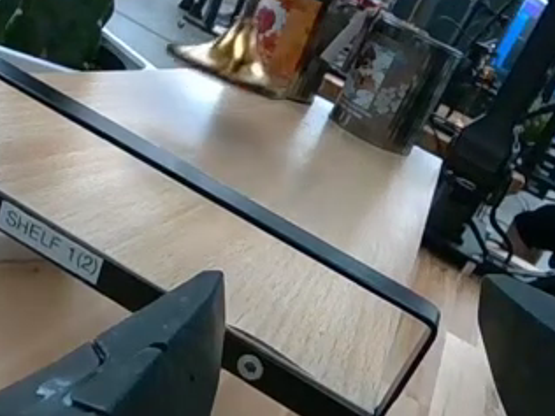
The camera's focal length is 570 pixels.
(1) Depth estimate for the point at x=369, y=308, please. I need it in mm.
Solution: Depth: 198 millimetres.
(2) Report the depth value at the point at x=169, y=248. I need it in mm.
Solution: Estimated at 185 millimetres.
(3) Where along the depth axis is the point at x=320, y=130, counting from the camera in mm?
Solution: I'd estimate 417 millimetres.
